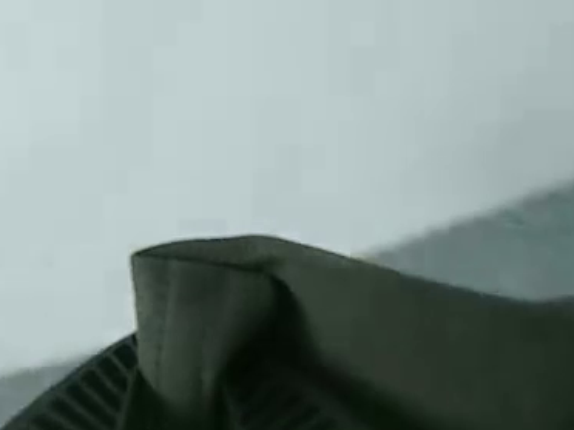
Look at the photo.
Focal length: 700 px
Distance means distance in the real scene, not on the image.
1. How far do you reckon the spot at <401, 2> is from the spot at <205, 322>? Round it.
Approx. 0.41 m.
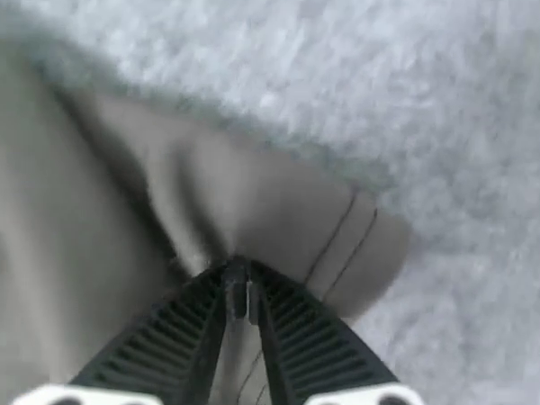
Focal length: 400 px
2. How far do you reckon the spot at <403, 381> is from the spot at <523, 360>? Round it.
Approx. 0.04 m.
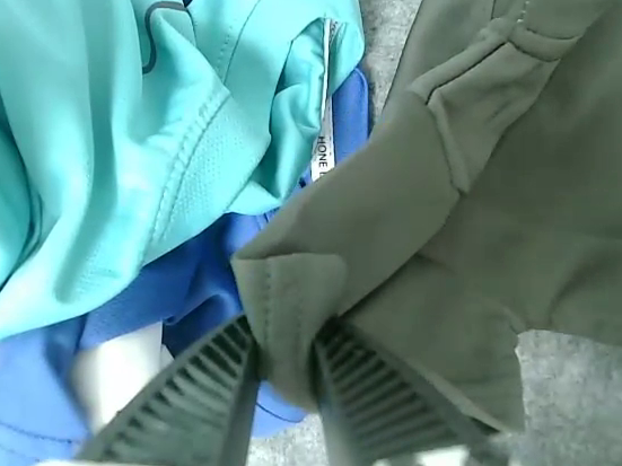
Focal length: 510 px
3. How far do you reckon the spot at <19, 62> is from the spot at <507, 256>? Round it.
Approx. 0.17 m.
